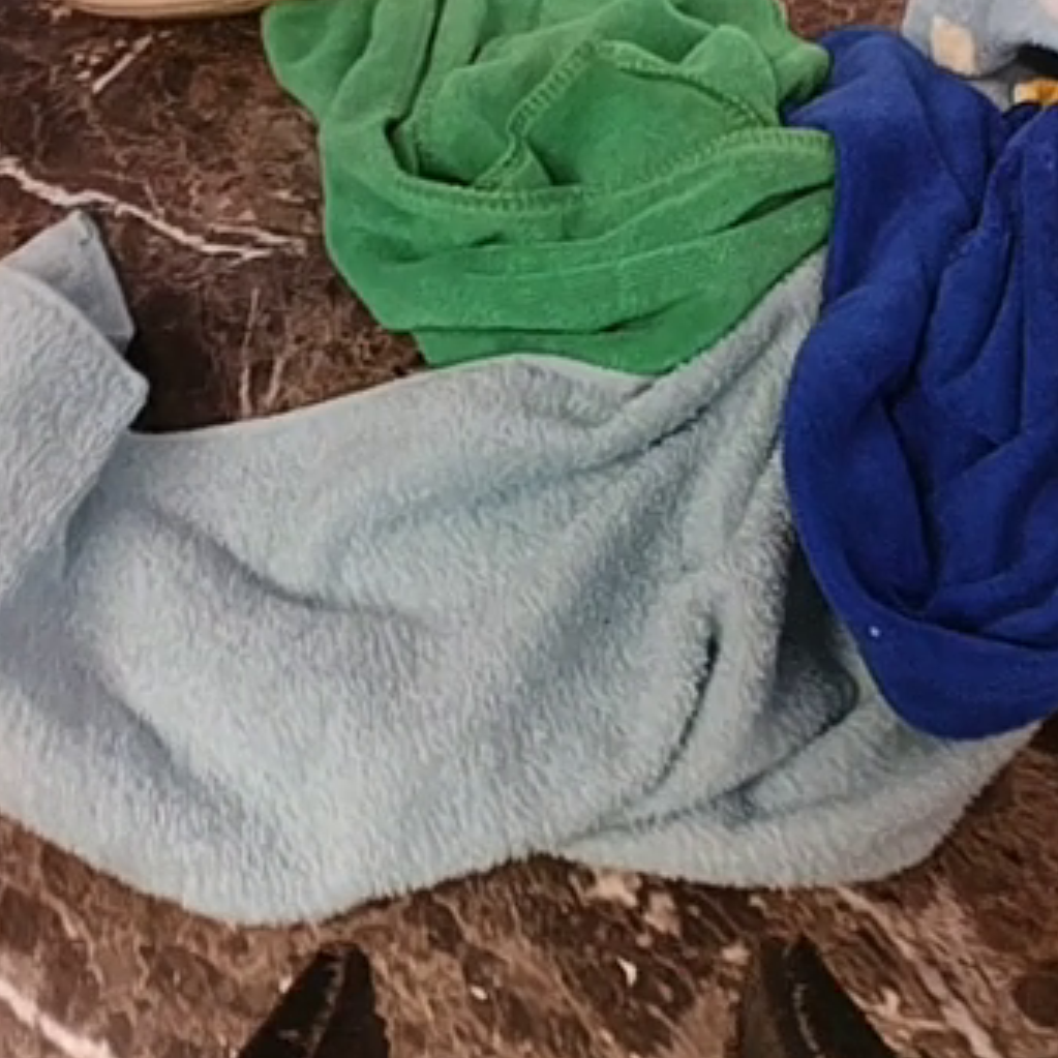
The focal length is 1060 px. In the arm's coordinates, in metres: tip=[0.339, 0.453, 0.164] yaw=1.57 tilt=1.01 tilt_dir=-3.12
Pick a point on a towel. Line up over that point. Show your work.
Towel: at (569, 175)
Spot straight below the gripper: (591, 1023)
Offset right in the image ≈ -0.001 m
Offset up in the image ≈ 0.230 m
Image right, in the arm's axes = (cos(yaw), sin(yaw)) = (cos(1.57), sin(1.57)) = (0.001, 1.000)
Image up, in the arm's axes = (-sin(yaw), cos(yaw)) = (-1.000, 0.001)
Move = offset right × image right + offset up × image up = -0.001 × (0.001, 1.000) + 0.230 × (-1.000, 0.001) = (-0.230, -0.001) m
New position = tip + move = (0.339, 0.453) + (-0.230, -0.001) = (0.109, 0.452) m
Length of the move = √((-0.230)² + (-0.001)²) = 0.230 m
Already lined up (within 0.02 m)? 0.230 ≥ 0.02, so no
